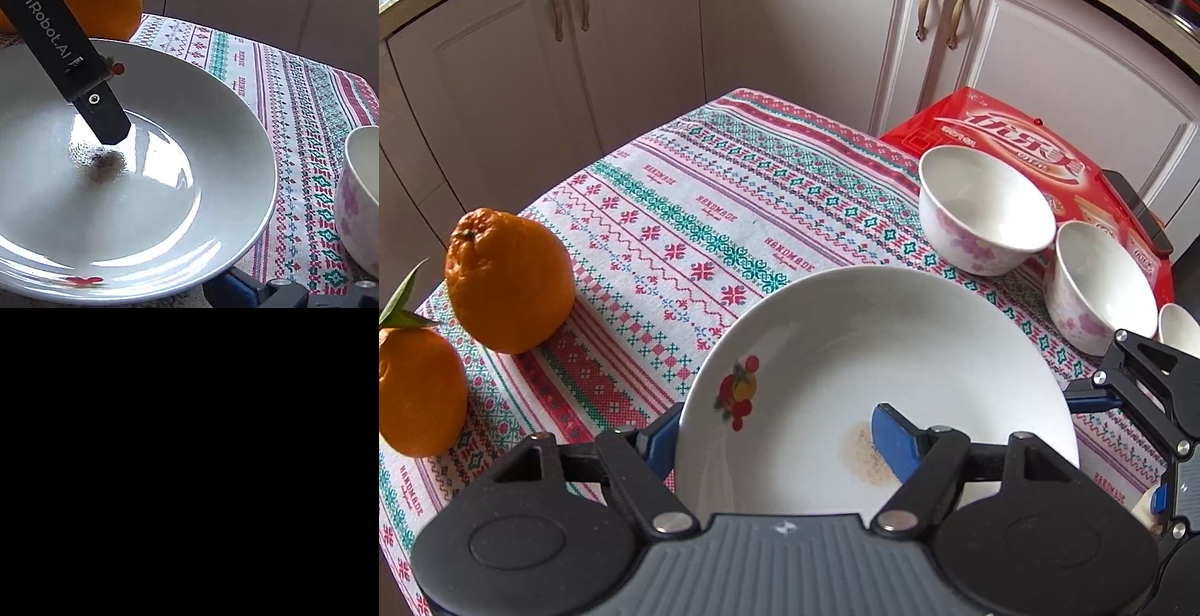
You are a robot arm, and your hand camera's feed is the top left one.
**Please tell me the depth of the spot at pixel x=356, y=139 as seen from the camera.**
0.233 m or so.

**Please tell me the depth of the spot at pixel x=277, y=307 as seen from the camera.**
0.085 m or so.

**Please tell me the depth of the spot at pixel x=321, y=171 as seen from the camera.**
0.286 m or so.

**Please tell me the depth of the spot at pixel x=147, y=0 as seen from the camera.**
0.979 m or so.

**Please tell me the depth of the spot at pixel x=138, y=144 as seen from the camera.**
0.190 m or so.

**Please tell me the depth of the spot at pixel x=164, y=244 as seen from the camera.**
0.149 m or so.

